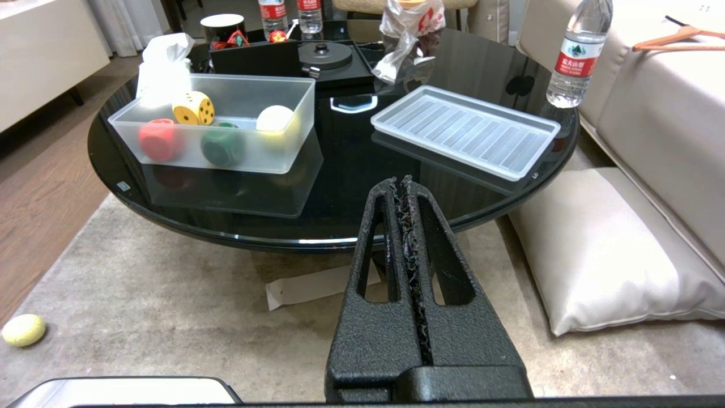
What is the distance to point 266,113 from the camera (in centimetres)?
55.2

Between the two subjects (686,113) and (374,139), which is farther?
(686,113)

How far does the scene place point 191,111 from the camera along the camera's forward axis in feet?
1.985

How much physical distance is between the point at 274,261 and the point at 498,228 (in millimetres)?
614

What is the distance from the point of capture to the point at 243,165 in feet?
1.768

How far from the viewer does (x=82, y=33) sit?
163.2cm

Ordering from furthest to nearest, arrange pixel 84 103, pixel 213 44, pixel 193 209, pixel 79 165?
pixel 84 103 → pixel 79 165 → pixel 213 44 → pixel 193 209

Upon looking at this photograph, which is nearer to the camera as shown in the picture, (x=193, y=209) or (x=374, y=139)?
(x=193, y=209)

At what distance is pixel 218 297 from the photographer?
873 millimetres

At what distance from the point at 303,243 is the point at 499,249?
0.689 metres

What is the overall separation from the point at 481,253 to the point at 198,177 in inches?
27.99

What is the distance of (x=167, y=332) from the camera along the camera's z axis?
80.4 cm

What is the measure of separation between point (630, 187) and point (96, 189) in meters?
1.586

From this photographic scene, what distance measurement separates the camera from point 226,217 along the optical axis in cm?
47.1

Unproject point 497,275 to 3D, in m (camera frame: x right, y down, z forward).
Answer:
(0.322, 0.184, 0.910)

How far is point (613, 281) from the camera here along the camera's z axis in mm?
747

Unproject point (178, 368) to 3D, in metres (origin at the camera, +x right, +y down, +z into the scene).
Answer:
(-0.385, 0.343, 0.747)

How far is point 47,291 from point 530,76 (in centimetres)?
122.9

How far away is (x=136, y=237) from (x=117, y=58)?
1659 millimetres

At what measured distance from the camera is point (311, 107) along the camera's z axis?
0.603m

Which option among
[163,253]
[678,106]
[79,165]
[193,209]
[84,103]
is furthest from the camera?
[84,103]

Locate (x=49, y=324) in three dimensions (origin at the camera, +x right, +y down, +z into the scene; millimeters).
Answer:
(-716, 280, 824)

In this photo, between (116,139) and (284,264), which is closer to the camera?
(116,139)
